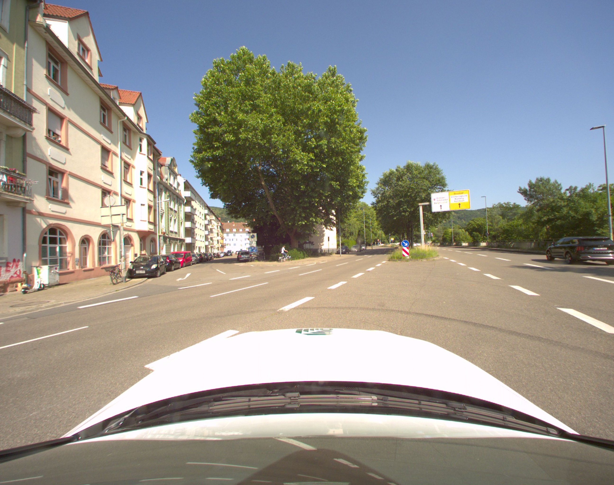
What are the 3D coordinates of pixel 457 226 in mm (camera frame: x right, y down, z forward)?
(44997, -4310, 70843)

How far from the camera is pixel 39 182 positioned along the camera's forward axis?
36.7ft

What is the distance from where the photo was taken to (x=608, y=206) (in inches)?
710

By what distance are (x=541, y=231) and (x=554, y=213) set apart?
884cm

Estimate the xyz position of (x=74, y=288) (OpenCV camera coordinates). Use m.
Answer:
(-11.62, 2.30, 11.29)

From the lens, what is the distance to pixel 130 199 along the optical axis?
2168cm

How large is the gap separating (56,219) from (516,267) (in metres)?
26.1

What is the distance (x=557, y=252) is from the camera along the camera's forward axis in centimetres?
1561

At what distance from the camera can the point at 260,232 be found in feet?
110

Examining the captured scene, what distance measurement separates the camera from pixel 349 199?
28529 millimetres

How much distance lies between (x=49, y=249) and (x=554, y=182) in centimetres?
5073

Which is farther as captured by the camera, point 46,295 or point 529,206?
point 529,206

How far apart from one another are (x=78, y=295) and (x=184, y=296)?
534 cm

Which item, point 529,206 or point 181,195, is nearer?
point 529,206

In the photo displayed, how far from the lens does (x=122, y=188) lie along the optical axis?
20396 millimetres

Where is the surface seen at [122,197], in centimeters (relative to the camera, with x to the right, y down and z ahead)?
(-1672, -381, 2032)

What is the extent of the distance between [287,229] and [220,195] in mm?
9861

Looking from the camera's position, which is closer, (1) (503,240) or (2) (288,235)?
(2) (288,235)

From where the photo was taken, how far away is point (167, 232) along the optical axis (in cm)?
3163

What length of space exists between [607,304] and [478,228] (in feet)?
192

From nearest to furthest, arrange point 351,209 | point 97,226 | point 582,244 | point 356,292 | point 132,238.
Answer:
point 356,292 < point 582,244 < point 97,226 < point 132,238 < point 351,209

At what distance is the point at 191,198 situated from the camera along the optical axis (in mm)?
42655

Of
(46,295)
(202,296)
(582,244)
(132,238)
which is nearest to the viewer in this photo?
(202,296)
